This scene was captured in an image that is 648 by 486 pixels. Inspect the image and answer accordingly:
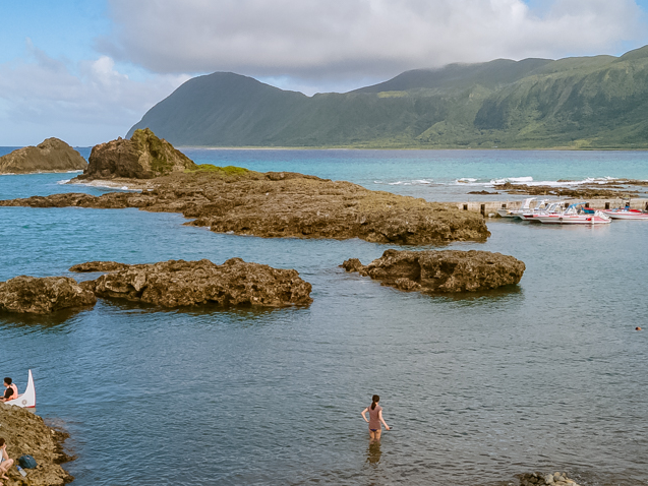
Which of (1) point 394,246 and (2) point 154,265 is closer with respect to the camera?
(2) point 154,265

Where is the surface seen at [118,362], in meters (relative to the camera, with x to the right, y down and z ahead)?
(-7.99, 4.64, 27.22)

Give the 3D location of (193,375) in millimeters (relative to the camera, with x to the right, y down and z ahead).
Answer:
(-4769, 4839, 25759)

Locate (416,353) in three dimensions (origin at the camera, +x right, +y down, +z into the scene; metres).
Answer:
(3.70, 4.46, 29.14)

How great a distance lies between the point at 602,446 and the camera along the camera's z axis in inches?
799

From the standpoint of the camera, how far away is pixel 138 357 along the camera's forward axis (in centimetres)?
2786

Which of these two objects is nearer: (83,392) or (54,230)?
(83,392)

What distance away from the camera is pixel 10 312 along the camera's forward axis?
113ft

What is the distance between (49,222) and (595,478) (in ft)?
218

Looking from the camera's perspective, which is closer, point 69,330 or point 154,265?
point 69,330

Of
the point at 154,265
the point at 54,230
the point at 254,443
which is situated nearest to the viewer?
the point at 254,443

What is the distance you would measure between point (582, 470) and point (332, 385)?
8891 millimetres

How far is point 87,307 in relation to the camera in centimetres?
3592

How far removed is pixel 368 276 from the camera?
1767 inches

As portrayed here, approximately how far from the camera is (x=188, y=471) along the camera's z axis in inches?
719

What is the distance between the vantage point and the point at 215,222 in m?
69.1

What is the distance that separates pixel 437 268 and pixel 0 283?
2414 centimetres

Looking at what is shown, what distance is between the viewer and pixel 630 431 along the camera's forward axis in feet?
70.4

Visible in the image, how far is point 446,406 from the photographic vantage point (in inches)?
917

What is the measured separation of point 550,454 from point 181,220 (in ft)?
202

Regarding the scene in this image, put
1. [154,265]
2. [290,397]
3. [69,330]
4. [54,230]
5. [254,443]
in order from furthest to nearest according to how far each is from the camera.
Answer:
[54,230] > [154,265] > [69,330] > [290,397] > [254,443]

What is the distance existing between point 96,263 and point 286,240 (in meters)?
19.4

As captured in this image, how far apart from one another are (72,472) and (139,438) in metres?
2.45
